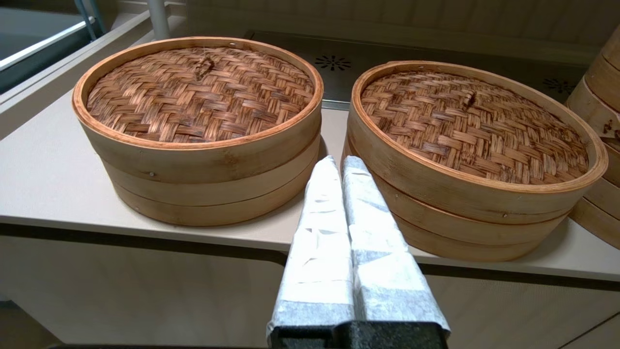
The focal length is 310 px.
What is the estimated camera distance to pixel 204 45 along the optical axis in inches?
16.09

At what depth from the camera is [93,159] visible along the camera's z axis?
36.2 cm

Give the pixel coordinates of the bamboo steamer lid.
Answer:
(199, 92)

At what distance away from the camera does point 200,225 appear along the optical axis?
0.309m
